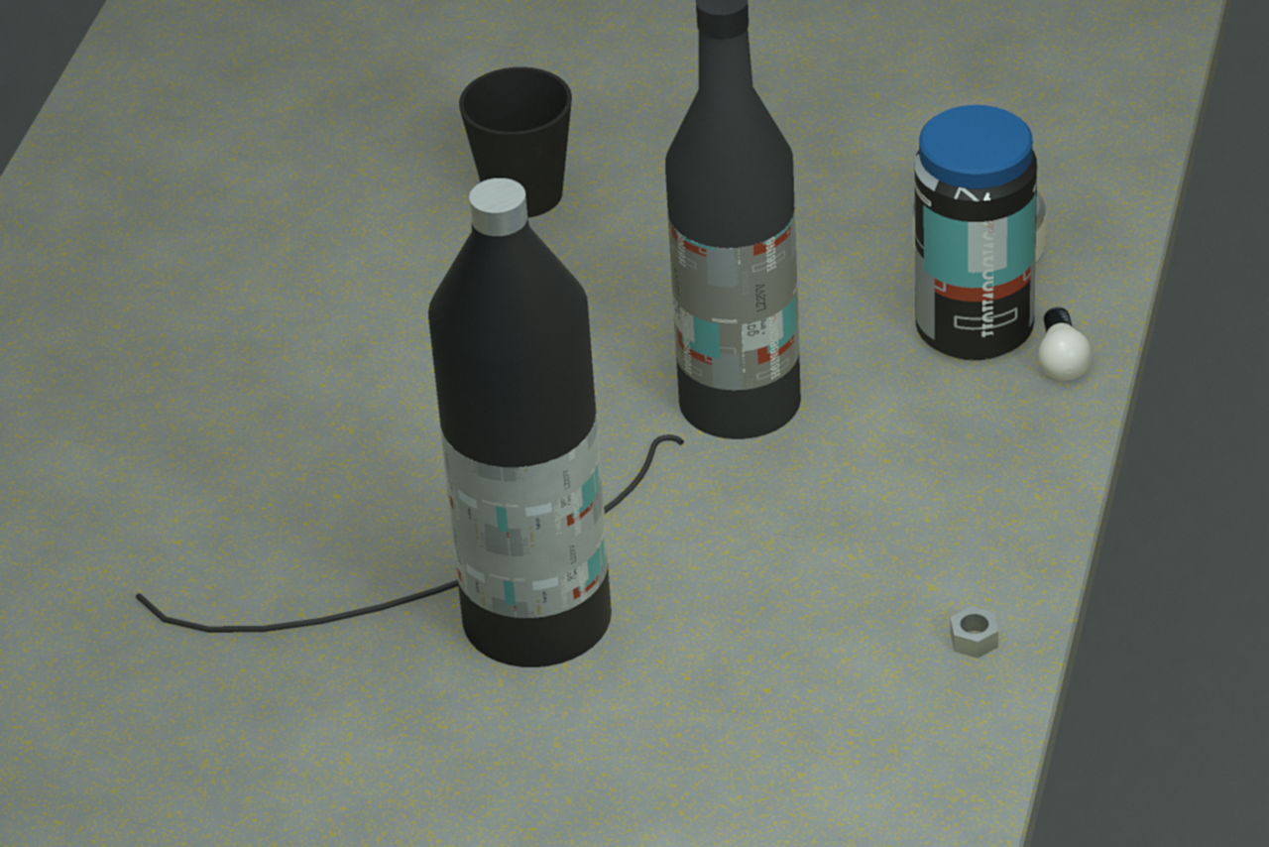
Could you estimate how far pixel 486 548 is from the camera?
223.4cm

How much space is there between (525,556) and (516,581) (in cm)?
2.1

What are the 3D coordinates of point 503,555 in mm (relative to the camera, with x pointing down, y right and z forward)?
(75, -74, 2233)

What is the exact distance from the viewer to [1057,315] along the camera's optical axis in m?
2.465

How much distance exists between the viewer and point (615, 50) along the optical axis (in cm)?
274.3

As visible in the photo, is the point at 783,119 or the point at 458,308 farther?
the point at 783,119

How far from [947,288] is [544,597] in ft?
1.163

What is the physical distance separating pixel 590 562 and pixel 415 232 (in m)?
0.416

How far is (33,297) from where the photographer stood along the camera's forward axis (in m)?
2.571

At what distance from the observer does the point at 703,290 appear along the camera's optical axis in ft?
7.736

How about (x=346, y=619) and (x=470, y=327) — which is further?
(x=346, y=619)

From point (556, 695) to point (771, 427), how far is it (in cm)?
25.6

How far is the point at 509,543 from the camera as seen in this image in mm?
2225

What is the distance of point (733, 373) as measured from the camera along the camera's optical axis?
2394 mm

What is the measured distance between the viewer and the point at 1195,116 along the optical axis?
265.2 centimetres

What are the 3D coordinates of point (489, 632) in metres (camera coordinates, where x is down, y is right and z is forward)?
(0.120, -0.084, 2.281)

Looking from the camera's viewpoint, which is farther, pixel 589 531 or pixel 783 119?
pixel 783 119
